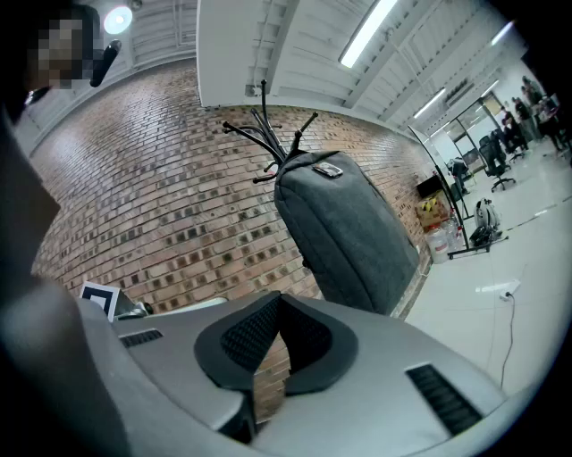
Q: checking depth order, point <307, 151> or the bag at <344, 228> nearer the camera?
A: The bag at <344, 228>
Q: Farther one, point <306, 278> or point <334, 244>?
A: Point <306, 278>
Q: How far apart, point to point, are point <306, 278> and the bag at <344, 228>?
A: 0.57 m
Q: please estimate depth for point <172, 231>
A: 0.58 m
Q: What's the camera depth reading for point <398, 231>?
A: 0.23 m
